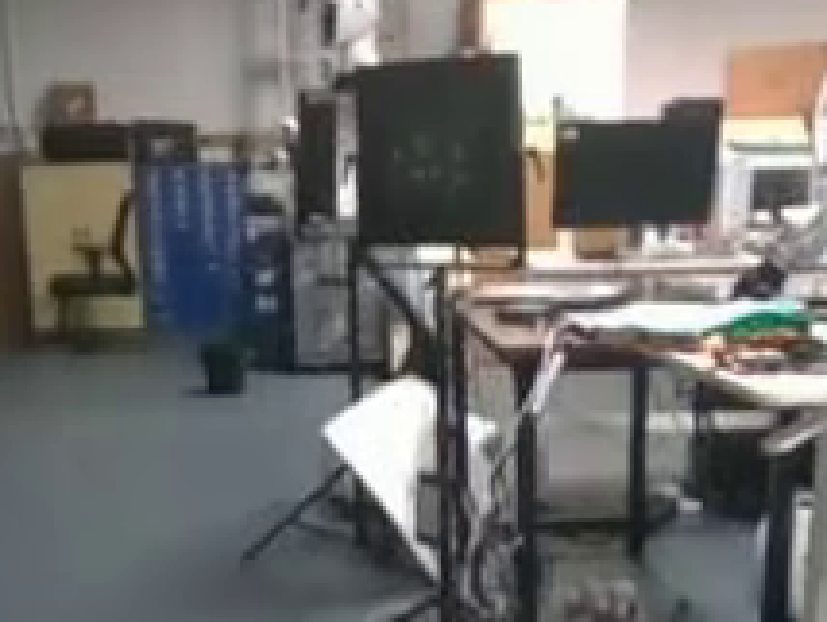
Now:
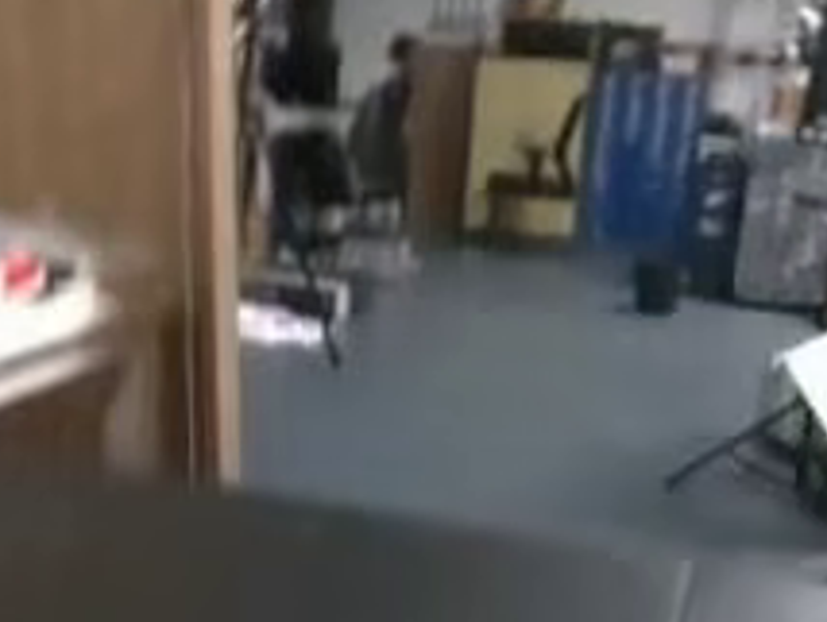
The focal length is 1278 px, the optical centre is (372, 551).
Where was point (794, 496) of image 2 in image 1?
[355, 550]
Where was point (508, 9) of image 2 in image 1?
[43, 117]
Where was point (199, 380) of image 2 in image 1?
out of view
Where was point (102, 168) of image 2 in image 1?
out of view
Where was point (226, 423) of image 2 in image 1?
out of view
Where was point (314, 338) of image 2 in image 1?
out of view
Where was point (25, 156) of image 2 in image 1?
out of view
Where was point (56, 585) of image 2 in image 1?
out of view
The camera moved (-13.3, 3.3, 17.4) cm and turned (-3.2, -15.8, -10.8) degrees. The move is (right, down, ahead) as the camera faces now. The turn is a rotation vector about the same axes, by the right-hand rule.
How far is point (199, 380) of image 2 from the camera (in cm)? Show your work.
In image 1: out of view, so can't triangulate
Depth ≈ 117.9 cm
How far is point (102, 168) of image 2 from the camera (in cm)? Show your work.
In image 1: out of view, so can't triangulate
Depth ≈ 145.4 cm
